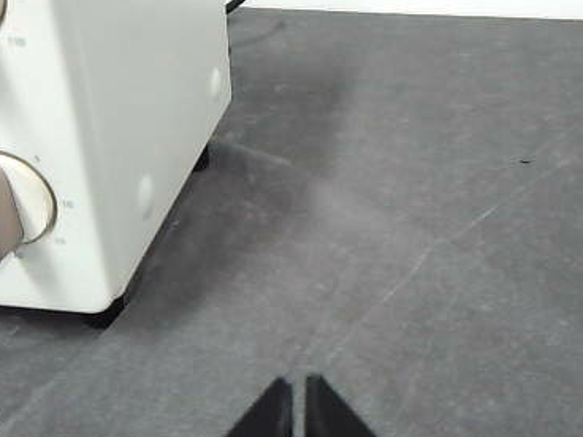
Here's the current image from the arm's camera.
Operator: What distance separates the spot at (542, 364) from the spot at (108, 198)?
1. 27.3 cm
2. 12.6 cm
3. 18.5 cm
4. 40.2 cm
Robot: 3
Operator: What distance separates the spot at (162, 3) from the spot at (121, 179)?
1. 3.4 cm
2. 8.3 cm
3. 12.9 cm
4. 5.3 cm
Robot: 2
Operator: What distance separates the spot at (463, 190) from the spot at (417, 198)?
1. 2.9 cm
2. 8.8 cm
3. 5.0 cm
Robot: 1
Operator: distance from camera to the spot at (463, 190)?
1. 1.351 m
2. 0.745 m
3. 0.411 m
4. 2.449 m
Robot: 3
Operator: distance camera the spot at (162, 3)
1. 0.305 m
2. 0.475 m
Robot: 1
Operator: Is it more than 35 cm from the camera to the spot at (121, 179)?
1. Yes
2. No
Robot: 2
